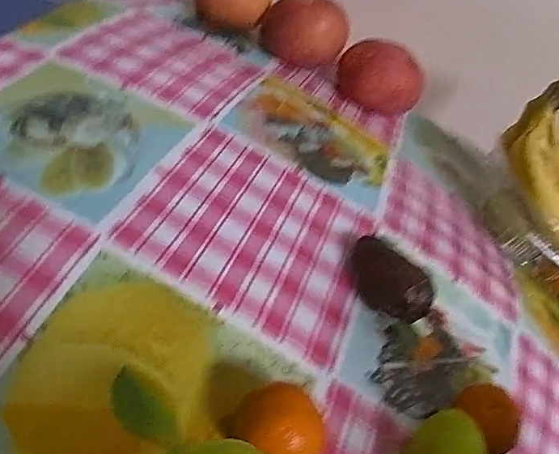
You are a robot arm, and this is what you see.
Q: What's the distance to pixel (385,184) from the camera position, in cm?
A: I'd say 35.6 cm.
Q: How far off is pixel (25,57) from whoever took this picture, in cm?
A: Around 29.6 cm.
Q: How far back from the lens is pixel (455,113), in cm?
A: It's 51.2 cm away.
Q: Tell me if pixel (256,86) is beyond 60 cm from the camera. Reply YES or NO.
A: NO
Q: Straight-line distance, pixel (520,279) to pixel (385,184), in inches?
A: Looks like 5.4 in.
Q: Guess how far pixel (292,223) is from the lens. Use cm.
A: About 28.0 cm.
